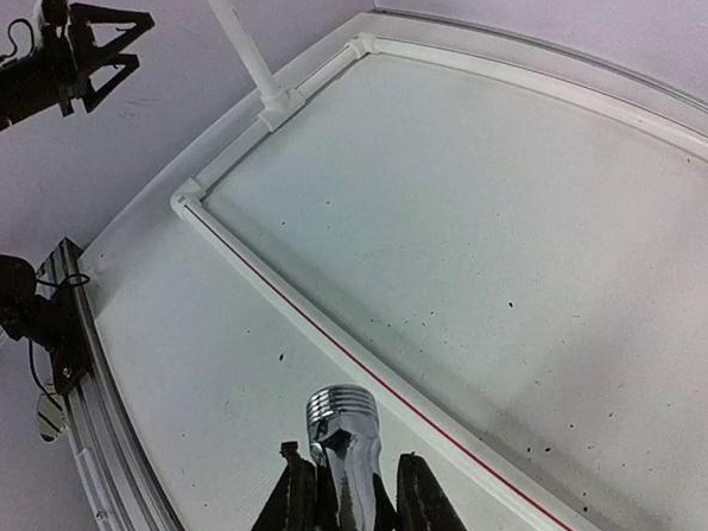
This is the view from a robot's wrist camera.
From the lens, the spot at (x=462, y=296) is about 13 inches away.
From the lens, the spot at (x=150, y=411) is about 15 inches away.
From the lens, the spot at (x=657, y=326) is about 10 inches away.
From the lens, the spot at (x=195, y=302) is about 17 inches away.
From the lens, the spot at (x=231, y=436) is about 13 inches away.
